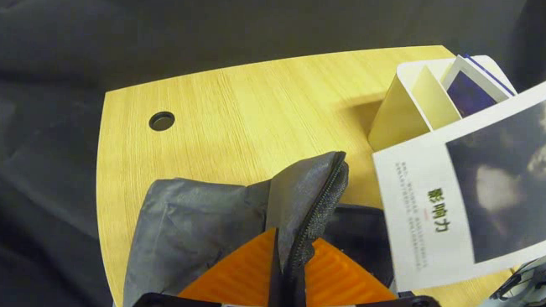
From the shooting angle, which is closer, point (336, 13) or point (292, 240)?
point (292, 240)

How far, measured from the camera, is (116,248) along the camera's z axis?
383 mm

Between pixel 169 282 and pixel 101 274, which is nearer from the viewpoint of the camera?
pixel 169 282

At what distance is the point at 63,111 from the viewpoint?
21.50 inches

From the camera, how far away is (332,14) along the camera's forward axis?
0.562 meters

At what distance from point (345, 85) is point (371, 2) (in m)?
0.260

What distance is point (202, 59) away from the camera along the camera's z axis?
0.584 m

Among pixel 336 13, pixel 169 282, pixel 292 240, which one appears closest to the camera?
pixel 292 240

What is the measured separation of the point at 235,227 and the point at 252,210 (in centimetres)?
4.1

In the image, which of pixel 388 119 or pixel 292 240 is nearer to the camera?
pixel 292 240

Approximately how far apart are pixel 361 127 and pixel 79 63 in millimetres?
662

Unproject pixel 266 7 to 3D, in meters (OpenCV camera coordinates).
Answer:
(-0.017, -0.349, 0.493)

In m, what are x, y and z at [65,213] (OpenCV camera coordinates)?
(-0.664, 0.239, 0.656)

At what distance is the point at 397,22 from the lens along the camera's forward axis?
63.1 centimetres

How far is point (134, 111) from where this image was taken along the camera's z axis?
1.855ft

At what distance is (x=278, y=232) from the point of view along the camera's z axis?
5.38 inches

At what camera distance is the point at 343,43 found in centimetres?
67.9

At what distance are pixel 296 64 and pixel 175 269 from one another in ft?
2.029

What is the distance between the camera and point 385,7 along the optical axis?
574 mm

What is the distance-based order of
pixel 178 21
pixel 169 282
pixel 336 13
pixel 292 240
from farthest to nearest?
pixel 336 13 > pixel 178 21 > pixel 169 282 > pixel 292 240

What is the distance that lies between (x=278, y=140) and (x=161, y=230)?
29.9 centimetres

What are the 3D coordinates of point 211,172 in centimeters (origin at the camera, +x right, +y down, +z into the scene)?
(-11.4, 4.1, 49.2)

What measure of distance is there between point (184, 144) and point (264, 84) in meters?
0.261
